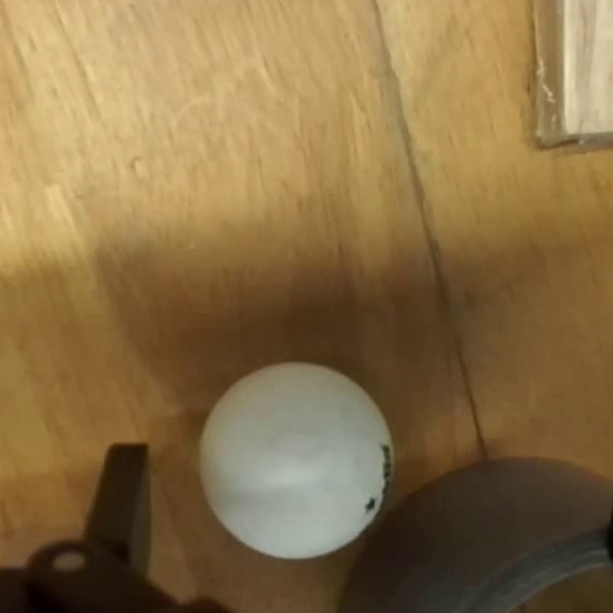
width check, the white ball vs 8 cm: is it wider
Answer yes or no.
no

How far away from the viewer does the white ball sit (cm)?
about 15.9 cm

